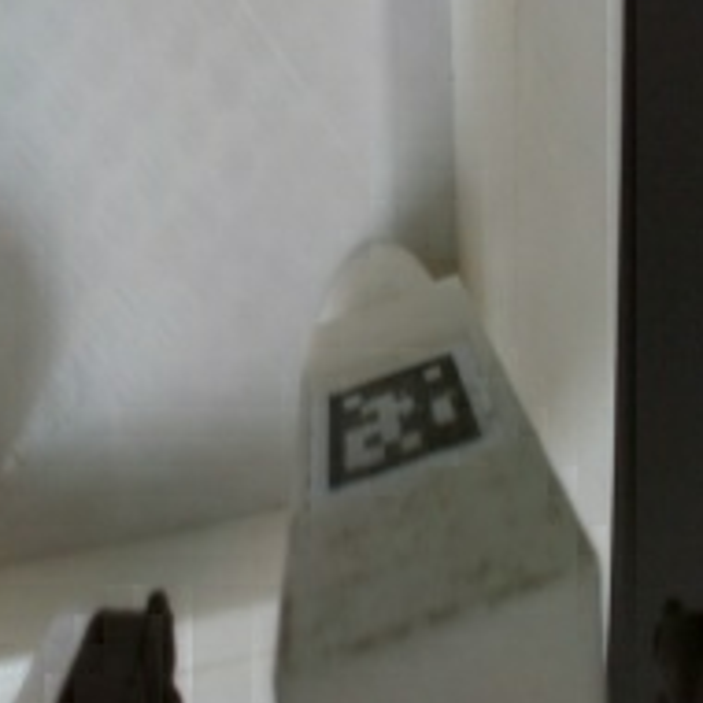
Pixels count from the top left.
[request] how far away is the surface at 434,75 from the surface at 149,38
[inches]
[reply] 2.5in
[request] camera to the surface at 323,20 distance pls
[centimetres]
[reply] 13.1cm
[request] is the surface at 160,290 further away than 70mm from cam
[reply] Yes
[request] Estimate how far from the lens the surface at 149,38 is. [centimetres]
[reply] 13.1cm
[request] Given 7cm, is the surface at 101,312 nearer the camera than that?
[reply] No
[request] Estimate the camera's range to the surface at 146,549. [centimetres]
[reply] 14.7cm
